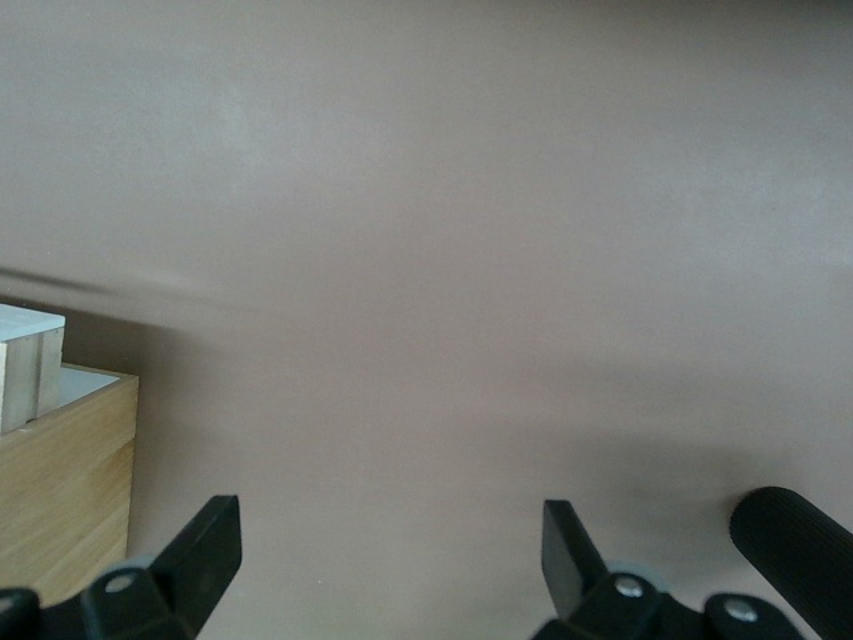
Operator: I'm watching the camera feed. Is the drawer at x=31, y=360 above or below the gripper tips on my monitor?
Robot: above
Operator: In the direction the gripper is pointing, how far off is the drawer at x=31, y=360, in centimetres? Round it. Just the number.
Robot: 27
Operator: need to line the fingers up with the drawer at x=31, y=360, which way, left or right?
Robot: left
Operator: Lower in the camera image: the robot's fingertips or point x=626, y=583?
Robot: point x=626, y=583
